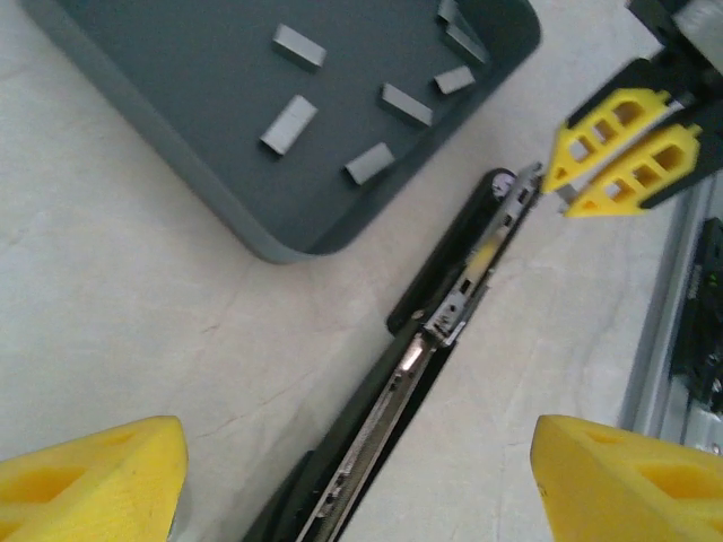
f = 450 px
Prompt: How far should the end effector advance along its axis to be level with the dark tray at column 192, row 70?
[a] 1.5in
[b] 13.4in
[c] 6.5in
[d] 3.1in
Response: c

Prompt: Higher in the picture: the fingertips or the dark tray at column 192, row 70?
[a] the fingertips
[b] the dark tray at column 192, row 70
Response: b

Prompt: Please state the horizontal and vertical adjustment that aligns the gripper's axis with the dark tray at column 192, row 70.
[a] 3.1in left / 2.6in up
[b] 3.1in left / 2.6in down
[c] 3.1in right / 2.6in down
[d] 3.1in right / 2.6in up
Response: a

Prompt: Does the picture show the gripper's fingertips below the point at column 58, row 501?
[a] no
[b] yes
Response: a

